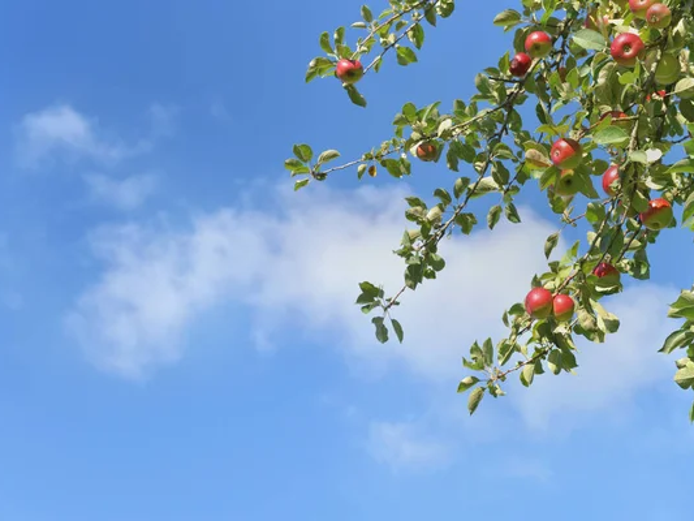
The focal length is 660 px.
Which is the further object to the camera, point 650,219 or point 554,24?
point 554,24

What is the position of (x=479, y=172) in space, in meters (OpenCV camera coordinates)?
(0.80, -0.53, 4.00)

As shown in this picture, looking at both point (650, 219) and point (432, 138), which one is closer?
point (650, 219)

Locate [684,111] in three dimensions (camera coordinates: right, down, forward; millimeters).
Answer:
(1495, -660, 2973)

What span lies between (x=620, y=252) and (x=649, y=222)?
19cm

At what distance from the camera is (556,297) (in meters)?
3.17

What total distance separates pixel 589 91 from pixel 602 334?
1.33 meters

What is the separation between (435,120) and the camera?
149 inches

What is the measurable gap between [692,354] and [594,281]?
19.7 inches

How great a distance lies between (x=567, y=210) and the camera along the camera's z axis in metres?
3.78

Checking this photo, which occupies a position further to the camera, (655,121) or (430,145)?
(430,145)

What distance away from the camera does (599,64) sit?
2953mm

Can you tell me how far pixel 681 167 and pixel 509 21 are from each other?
175cm

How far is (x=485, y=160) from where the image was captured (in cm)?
398

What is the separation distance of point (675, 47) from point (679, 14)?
0.22 metres

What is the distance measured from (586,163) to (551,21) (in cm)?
138

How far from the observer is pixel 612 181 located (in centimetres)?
304

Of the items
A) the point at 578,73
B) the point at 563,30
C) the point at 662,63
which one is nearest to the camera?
the point at 662,63

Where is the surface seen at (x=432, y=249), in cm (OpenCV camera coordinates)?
(50, -6, 387)

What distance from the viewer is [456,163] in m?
4.07

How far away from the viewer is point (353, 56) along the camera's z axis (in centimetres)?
435

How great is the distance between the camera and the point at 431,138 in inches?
148

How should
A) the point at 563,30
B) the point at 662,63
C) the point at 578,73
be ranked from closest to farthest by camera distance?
1. the point at 662,63
2. the point at 578,73
3. the point at 563,30
